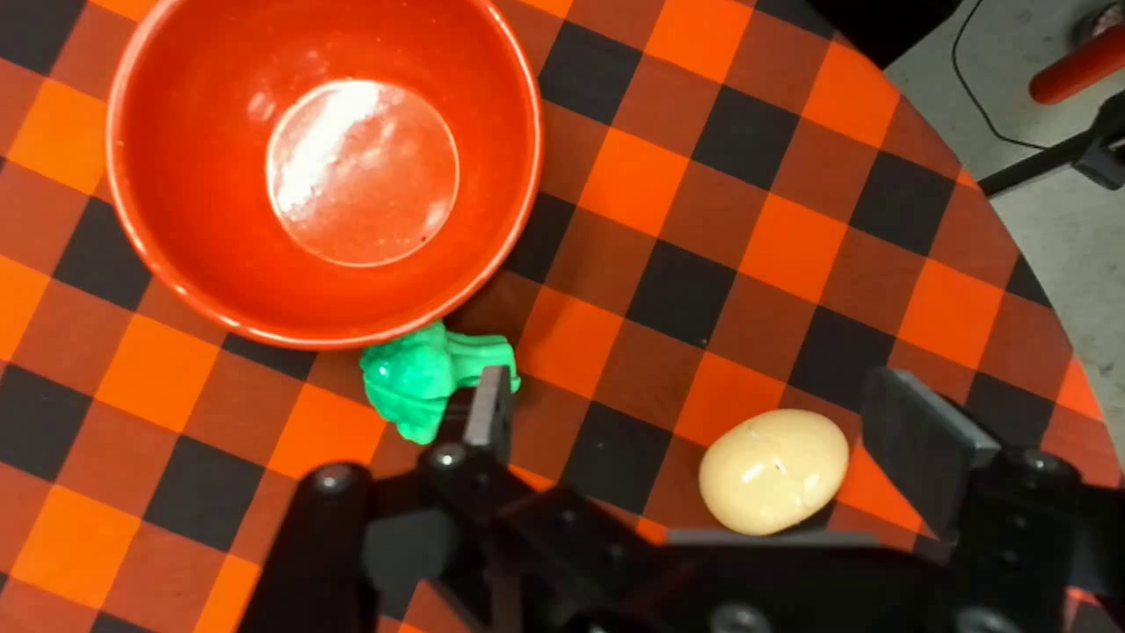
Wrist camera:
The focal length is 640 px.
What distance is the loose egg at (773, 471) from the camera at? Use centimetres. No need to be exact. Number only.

25

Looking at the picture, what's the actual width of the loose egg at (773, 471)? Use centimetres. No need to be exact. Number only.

4

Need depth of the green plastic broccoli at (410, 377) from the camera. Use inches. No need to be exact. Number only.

10

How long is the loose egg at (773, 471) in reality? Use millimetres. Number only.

63

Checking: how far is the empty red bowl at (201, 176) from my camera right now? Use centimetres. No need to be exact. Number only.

27

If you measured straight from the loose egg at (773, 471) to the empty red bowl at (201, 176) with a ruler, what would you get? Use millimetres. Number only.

263

